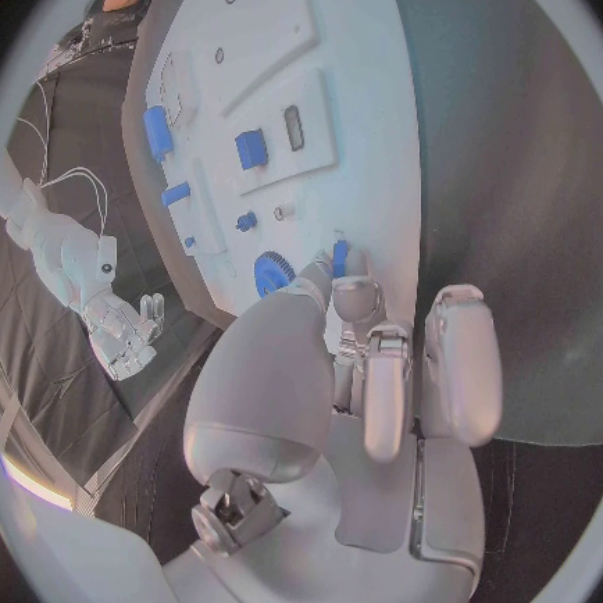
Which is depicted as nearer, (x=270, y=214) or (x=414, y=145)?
(x=414, y=145)

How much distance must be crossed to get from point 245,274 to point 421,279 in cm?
21.2

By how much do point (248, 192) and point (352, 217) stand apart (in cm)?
10.8

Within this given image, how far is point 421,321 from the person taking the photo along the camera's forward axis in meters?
0.129

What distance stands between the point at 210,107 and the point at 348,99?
0.482 ft

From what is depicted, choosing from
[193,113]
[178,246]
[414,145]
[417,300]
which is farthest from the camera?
[178,246]

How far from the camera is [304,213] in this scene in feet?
0.483

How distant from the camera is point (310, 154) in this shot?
11.2cm

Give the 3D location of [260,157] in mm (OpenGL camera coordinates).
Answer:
(-32, 87, -127)

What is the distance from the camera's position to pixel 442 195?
0.278 feet

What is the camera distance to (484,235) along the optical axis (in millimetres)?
77

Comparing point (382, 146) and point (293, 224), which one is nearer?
point (382, 146)

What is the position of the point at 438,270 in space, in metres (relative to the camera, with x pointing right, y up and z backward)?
(0.092, 0.017, -0.106)

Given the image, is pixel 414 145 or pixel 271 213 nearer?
pixel 414 145

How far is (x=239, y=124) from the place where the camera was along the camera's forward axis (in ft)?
0.438

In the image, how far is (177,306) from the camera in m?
1.116

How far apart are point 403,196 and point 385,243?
29mm

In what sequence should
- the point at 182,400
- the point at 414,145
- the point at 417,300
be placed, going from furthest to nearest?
the point at 182,400 → the point at 417,300 → the point at 414,145

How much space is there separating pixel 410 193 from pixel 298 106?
0.084 metres

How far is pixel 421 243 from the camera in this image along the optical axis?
4.17 inches

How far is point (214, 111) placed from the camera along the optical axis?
14.3 cm

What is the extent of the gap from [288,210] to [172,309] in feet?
4.139

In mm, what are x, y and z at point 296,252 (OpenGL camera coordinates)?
(-5, 37, -174)
